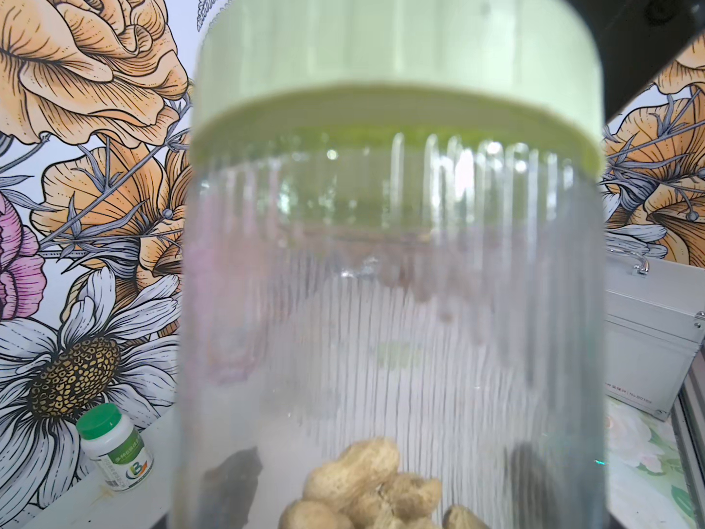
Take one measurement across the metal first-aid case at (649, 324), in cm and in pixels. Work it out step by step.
Actual size ≈ 21.1 cm
Edge pixels: (631, 405), (664, 261)
Size in pixels = √((664 - 631)² + (405 - 261)²) = 148 px
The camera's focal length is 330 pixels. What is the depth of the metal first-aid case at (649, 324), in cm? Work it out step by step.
Distance = focal length × actual size / size in pixels = 330 × 21.1 / 148 = 47.0 cm
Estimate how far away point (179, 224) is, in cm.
51.7
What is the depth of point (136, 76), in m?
0.438
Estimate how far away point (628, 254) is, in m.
0.512
